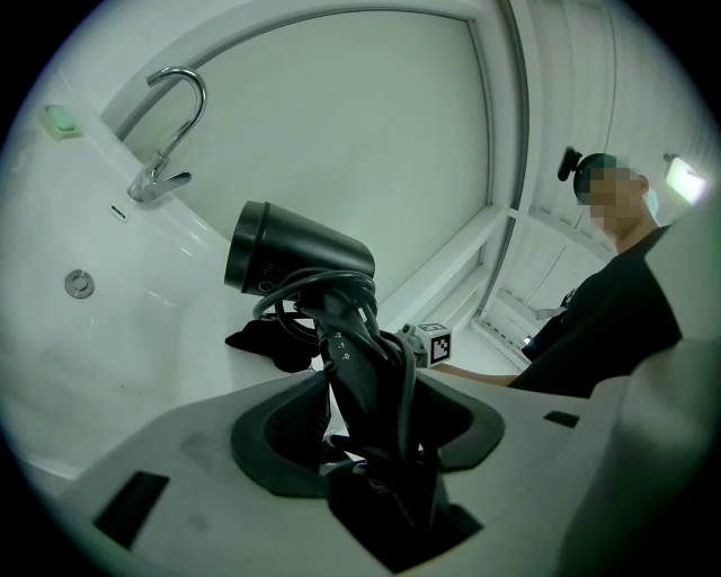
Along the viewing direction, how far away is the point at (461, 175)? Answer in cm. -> about 93.8 cm
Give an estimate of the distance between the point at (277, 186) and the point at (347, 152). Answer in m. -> about 0.293 m
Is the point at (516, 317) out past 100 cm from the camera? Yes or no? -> yes
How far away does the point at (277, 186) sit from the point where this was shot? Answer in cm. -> about 50.3 cm
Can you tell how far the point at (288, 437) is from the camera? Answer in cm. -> about 6.4 cm
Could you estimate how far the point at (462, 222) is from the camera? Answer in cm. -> about 129.5 cm
